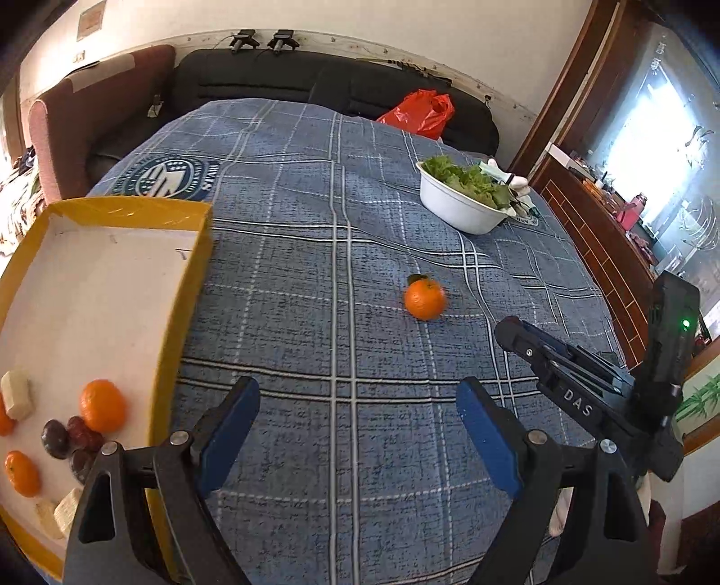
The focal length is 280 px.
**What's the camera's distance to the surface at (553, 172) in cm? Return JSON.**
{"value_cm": 104.3}

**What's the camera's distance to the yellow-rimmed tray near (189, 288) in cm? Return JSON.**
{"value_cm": 17.8}

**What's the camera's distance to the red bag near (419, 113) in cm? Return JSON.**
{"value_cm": 86.5}

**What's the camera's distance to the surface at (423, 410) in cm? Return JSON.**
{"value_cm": 19.9}

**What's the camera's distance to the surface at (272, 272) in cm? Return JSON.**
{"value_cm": 23.6}

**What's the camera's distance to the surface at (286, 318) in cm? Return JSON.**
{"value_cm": 21.5}

